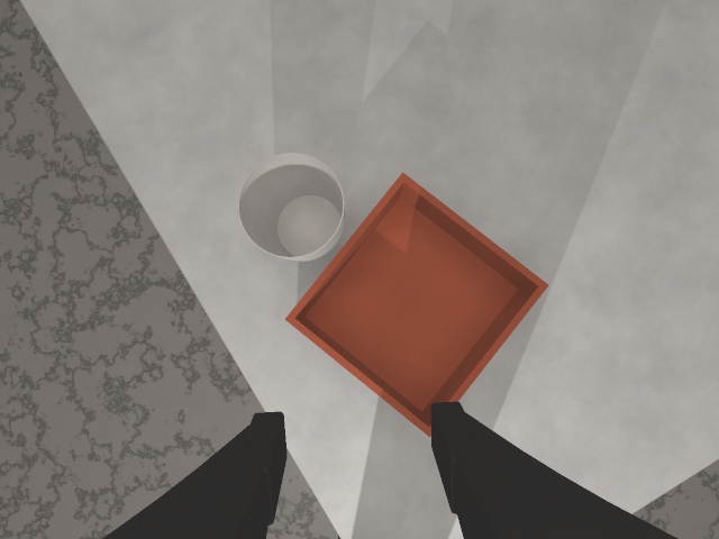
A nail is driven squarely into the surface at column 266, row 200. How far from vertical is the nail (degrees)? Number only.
85
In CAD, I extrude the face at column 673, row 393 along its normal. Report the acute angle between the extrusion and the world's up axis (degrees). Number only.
0
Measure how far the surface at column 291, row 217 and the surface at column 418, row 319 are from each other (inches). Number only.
7
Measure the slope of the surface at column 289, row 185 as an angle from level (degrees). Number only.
85
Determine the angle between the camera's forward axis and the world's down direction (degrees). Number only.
4
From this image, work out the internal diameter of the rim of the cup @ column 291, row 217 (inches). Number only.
4
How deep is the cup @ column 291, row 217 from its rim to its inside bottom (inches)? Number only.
5
